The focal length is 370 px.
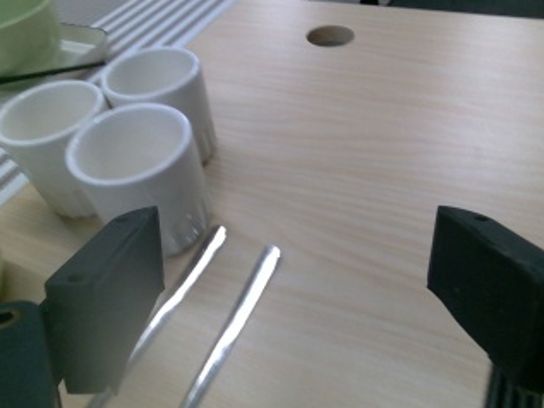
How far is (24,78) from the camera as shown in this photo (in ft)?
1.097

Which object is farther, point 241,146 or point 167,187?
point 241,146

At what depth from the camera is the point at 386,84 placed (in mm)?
323

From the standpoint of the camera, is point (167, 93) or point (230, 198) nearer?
point (167, 93)

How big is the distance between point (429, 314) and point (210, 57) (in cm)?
31.3

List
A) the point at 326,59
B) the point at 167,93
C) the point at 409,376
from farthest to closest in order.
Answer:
the point at 326,59 → the point at 167,93 → the point at 409,376

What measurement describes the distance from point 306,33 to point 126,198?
304 mm

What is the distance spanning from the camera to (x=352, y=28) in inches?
15.63

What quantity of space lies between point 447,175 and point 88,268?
0.793 feet

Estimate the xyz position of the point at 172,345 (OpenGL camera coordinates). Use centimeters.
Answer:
(-5.1, -7.2, -18.8)

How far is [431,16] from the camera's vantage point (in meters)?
0.403

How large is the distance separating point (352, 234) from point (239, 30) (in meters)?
0.299

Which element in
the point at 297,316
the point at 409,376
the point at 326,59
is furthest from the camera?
the point at 326,59

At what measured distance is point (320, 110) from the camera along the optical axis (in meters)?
0.306

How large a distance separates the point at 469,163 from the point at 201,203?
7.15 inches

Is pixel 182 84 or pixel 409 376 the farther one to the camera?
pixel 182 84

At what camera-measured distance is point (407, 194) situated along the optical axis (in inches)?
9.51

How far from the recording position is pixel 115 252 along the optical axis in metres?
0.064

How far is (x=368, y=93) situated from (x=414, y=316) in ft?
0.650

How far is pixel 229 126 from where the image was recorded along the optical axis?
30.1 cm

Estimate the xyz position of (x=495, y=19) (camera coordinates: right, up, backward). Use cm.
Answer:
(23.0, 19.0, -38.6)

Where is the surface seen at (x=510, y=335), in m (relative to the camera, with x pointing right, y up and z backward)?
(0.043, -0.024, -0.068)

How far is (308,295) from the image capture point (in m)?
0.200
